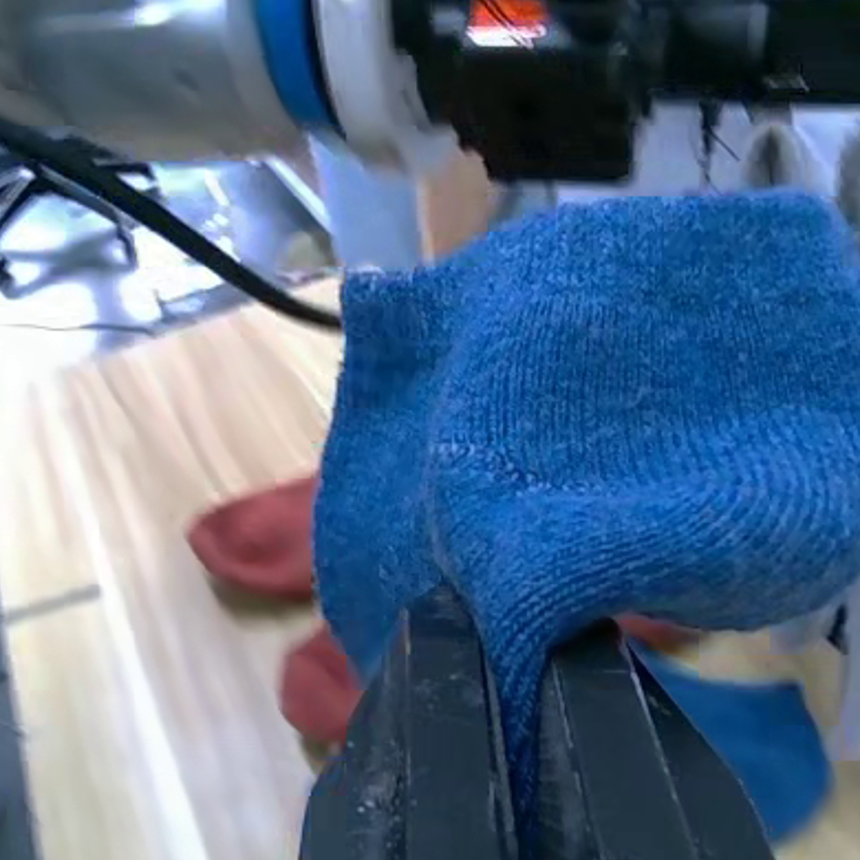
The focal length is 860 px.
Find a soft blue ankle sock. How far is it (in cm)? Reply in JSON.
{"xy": [658, 424], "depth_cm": 9.5}
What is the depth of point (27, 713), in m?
0.352
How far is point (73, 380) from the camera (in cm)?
55.5
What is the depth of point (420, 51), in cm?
18.1
